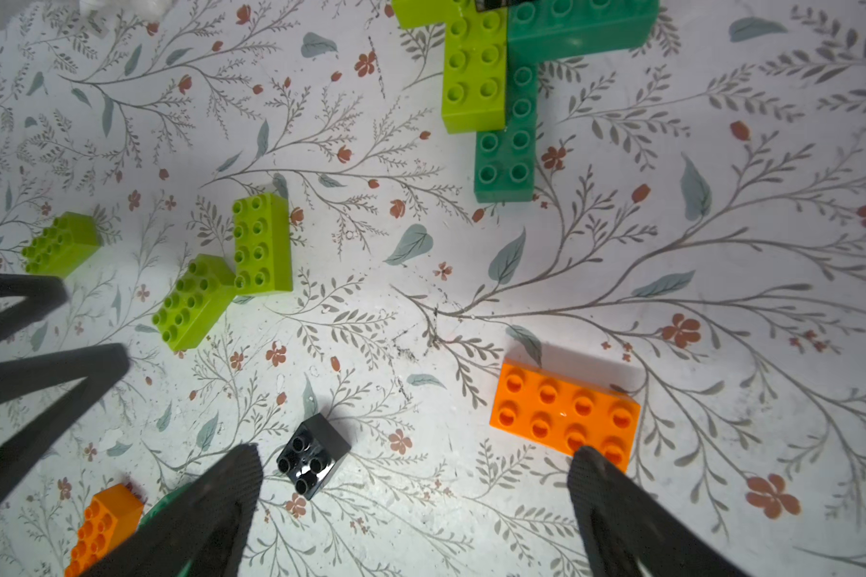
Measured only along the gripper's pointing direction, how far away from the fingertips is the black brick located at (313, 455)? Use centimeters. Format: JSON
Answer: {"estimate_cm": 7.2}
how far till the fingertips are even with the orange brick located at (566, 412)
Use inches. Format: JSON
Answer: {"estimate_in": 2.1}
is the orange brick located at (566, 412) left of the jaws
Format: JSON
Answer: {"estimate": false}
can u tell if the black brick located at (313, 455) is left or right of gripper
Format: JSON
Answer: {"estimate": "left"}
